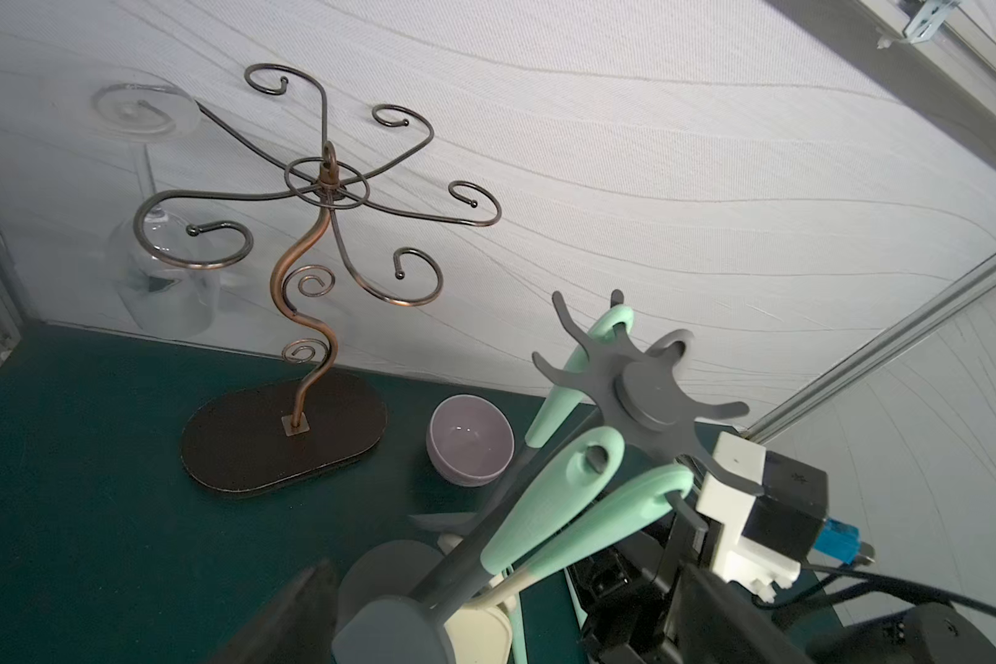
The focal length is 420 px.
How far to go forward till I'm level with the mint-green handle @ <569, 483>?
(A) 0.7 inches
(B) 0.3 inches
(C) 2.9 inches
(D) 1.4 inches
(C) 2.9 inches
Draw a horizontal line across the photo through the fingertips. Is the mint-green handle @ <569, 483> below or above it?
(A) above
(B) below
(A) above
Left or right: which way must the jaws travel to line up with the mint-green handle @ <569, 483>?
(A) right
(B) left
(A) right
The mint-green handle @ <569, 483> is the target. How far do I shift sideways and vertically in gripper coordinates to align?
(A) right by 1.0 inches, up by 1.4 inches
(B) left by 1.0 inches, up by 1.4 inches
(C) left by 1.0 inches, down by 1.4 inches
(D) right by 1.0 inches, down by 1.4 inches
(D) right by 1.0 inches, down by 1.4 inches
